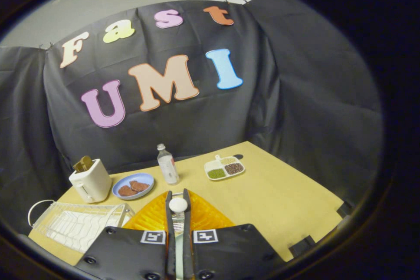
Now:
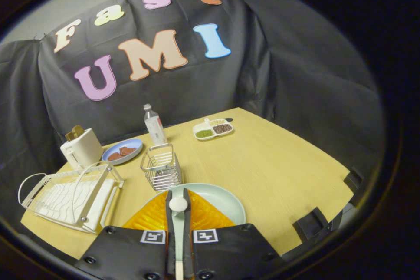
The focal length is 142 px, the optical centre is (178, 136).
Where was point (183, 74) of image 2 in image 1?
[194, 106]
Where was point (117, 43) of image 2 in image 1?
[127, 67]
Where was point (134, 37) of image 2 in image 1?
[145, 62]
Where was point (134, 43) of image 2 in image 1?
[145, 68]
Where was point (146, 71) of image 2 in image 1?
[157, 102]
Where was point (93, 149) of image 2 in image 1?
[103, 181]
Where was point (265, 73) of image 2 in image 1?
[274, 104]
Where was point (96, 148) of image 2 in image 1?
[105, 179]
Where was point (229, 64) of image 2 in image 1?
[240, 96]
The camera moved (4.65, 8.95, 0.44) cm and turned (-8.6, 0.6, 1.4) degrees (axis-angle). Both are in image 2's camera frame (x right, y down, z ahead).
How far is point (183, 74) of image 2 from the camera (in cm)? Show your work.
In image 1: (194, 106)
Lens distortion: too large to triangulate
Depth by eye ≈ 70.2 cm
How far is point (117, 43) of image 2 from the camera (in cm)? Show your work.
In image 1: (127, 67)
Lens distortion: too large to triangulate
Depth by eye ≈ 61.1 cm
